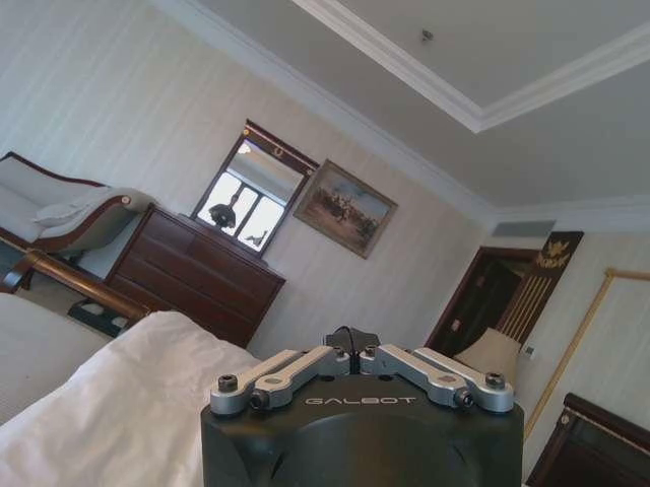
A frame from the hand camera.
How far from the camera would you say the spot at (596, 386) is (cm)? Use a full sentence.
=> The distance between the camera and the spot at (596, 386) comes out to 215 cm.
If you measured from the camera, how much farther would the spot at (334, 125) be than the spot at (578, 441) (cm)? Use a full sentence.
=> The offset in depth of the spot at (334, 125) relative to the spot at (578, 441) is 160 cm.
Say the depth of the spot at (401, 323). (Unit: cm) Use a full sentence.
=> In this image, the depth of the spot at (401, 323) is roughly 387 cm.
Compute the depth of the spot at (28, 326) in camera coordinates. (Unit: cm) Use a full sentence.
=> The estimated depth of the spot at (28, 326) from the camera is 124 cm.
